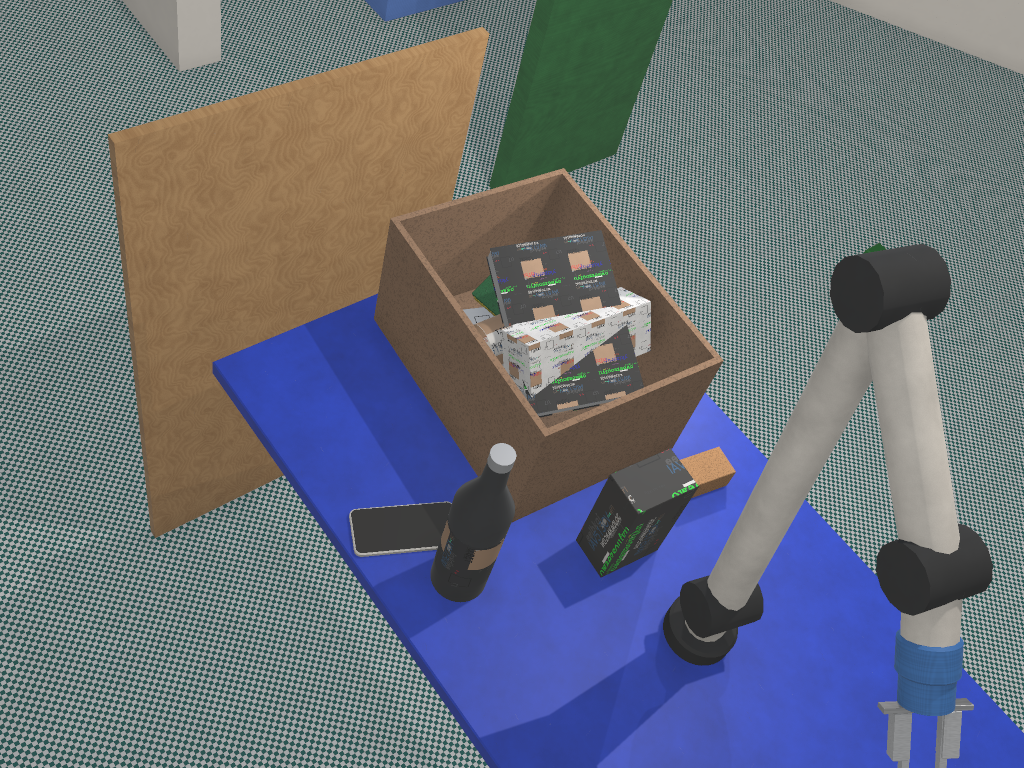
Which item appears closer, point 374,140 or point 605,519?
point 605,519

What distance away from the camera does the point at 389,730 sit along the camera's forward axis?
2.250 m

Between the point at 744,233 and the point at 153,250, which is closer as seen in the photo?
the point at 153,250

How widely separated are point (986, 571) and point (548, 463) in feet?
1.842

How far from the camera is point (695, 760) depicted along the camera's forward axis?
4.519 feet

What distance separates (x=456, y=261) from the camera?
1680mm

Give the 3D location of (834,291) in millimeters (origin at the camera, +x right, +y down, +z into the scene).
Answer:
(306, -88, 1038)

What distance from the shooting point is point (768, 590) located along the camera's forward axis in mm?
1549

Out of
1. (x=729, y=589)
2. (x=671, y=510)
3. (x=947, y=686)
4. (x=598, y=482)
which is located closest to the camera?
(x=947, y=686)

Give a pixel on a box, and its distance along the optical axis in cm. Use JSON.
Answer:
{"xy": [570, 340], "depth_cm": 148.2}

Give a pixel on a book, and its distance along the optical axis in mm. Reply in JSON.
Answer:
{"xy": [560, 292], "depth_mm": 1527}

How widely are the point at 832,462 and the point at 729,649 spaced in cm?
158.9

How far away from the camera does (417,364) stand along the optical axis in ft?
5.287

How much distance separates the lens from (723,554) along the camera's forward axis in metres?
1.335

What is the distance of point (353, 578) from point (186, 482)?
423 mm

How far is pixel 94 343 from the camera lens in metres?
2.664

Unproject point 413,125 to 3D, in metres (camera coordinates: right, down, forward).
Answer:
(-0.170, -0.447, 1.893)

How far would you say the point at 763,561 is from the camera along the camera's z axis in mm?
1298

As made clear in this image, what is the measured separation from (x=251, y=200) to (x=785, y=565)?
1.009 m
